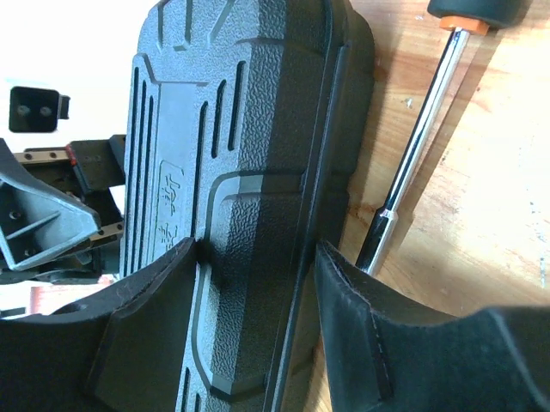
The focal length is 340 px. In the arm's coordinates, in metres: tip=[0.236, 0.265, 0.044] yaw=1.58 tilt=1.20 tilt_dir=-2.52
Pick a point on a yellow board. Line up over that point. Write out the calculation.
Yellow board: at (470, 249)
Spot straight below the gripper: (258, 247)
Error right in the picture ≈ 0.070 m
Error up in the picture ≈ 0.004 m
Picture right, in the arm's axes = (cos(yaw), sin(yaw)) = (cos(1.58), sin(1.58)) = (-0.009, 1.000)
Picture up, in the arm's axes = (-sin(yaw), cos(yaw)) = (-1.000, -0.009)
Move = error right × picture right + error up × picture up = 0.070 × (-0.009, 1.000) + 0.004 × (-1.000, -0.009) = (-0.005, 0.070) m
Goal = tip + move = (0.236, 0.265) + (-0.005, 0.070) = (0.231, 0.335) m
Distance to move = √((-0.005)² + 0.070²) = 0.070 m
Lined up already (within 0.02 m)? 0.070 ≥ 0.02, so no
